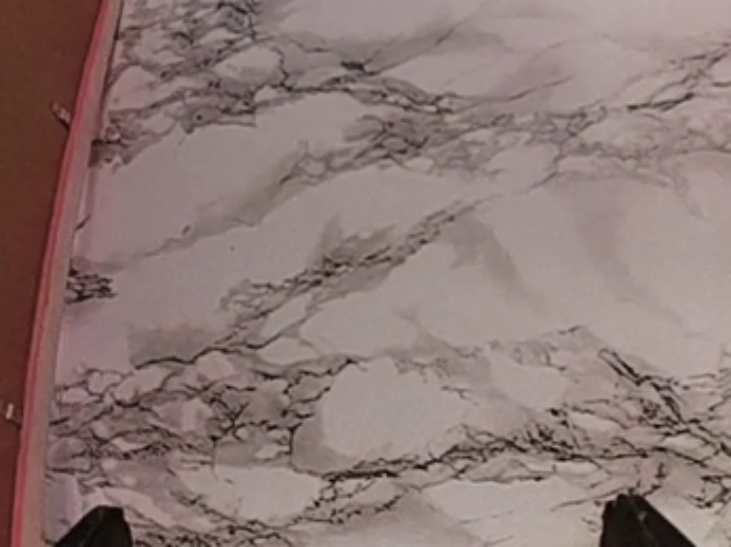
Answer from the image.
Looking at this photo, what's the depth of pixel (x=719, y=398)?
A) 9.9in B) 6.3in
A
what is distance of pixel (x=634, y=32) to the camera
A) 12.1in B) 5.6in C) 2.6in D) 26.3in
A
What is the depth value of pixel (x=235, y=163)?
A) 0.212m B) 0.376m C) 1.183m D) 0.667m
B
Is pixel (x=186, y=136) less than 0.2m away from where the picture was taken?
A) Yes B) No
B
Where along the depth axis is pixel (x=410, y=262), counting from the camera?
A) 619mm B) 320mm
B
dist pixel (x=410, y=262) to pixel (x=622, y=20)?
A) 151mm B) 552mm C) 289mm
A
